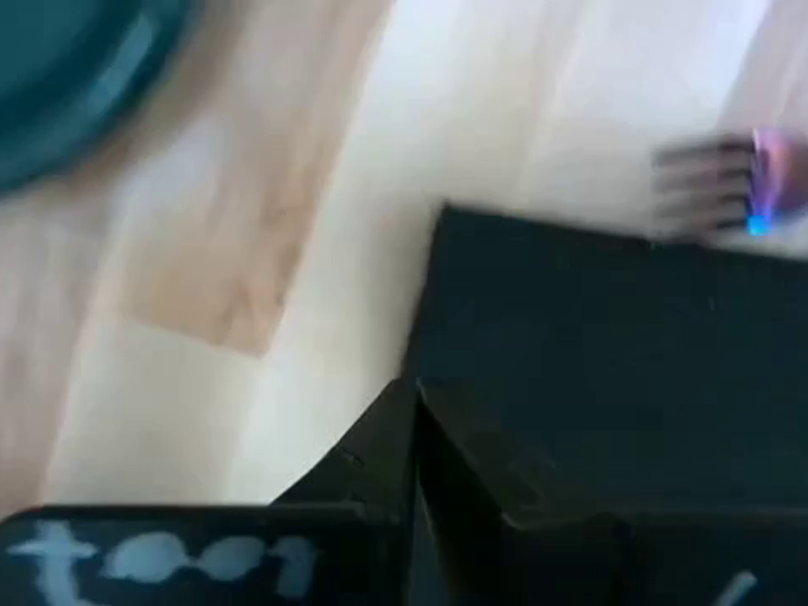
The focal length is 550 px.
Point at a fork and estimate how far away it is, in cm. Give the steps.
Position in the image: (743, 182)
Edges: (768, 128), (788, 220)
Size in pixels = sqrt((788 - 768)^2 + (220 - 128)^2) = 94 px
Real size: about 2.6 cm
Distance = focal length * real size / size in pixels = 550 * 2.6 / 94 = 15.2 cm
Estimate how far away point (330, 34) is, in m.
0.124
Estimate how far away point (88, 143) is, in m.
0.106
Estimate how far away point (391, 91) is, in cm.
12.9
